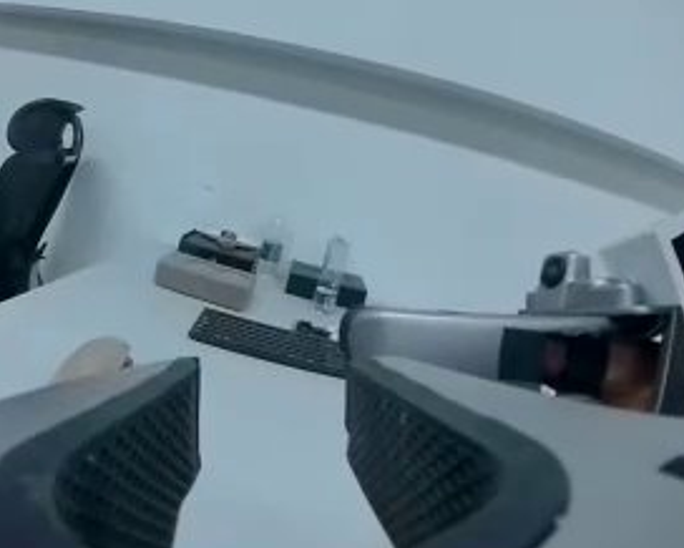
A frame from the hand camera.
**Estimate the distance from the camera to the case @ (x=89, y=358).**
About 18.1 inches from the camera.

